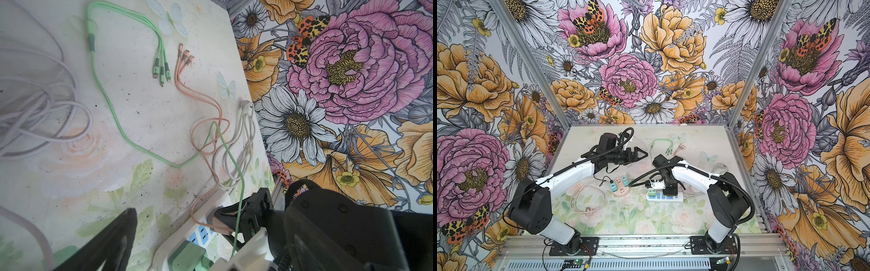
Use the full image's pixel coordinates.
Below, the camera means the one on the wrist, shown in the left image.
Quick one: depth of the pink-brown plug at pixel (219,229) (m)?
0.278
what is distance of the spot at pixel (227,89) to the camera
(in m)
0.504
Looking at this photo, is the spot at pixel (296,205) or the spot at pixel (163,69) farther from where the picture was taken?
spot at pixel (163,69)
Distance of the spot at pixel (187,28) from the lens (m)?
0.397
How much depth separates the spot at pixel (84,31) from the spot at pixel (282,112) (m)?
0.431
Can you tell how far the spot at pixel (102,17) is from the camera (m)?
0.243
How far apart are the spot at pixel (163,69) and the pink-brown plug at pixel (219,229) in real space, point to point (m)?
0.310
